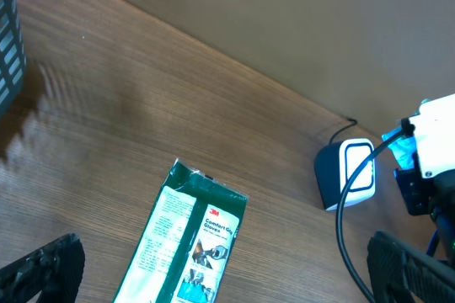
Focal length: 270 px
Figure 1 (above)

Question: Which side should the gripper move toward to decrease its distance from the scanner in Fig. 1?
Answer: right

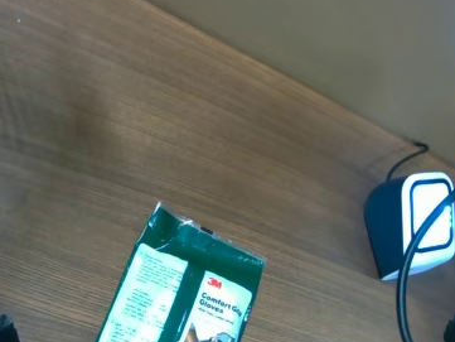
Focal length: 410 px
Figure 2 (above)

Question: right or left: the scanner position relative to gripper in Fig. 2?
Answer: right

